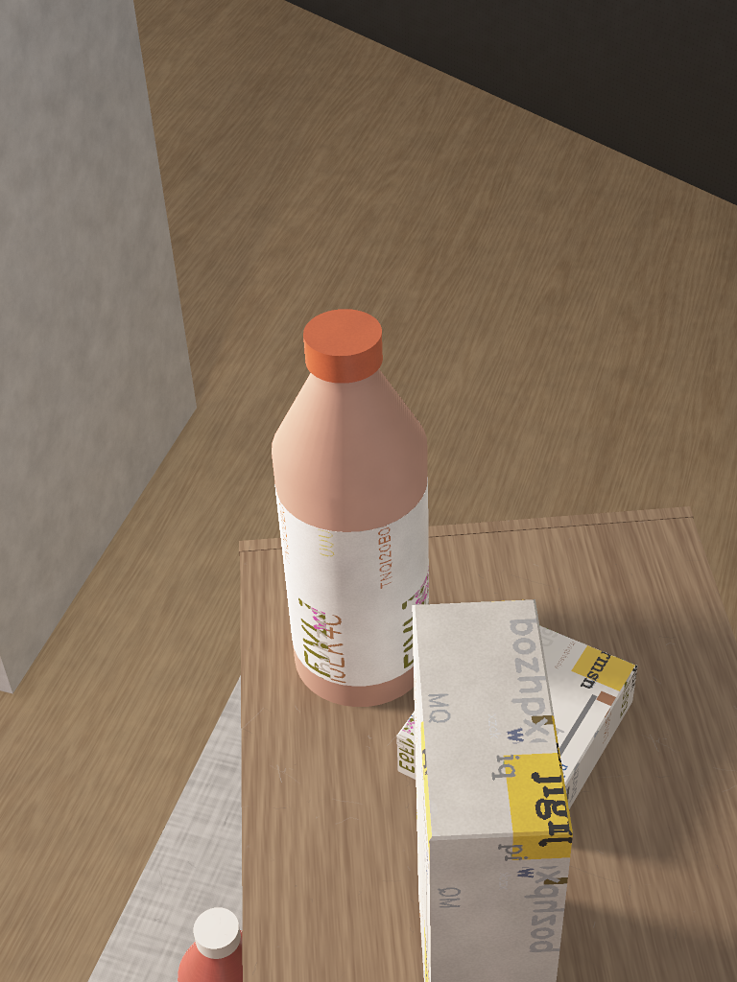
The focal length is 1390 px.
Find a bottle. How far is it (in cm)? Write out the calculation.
Position in the image: (352, 517)
Endpoints: (278, 511), (427, 504)
Span in pixels = √((427 − 278)² + (511 − 504)²) = 149 px
Actual span ≈ 6.2 cm
Depth = focal length × actual span ÷ span in pixels = 1390 × 6.2 ÷ 149 = 57.8 cm
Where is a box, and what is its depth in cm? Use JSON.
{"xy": [487, 795], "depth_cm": 39.0}
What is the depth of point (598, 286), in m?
3.369
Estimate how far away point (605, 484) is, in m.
2.851
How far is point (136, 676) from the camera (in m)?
2.523
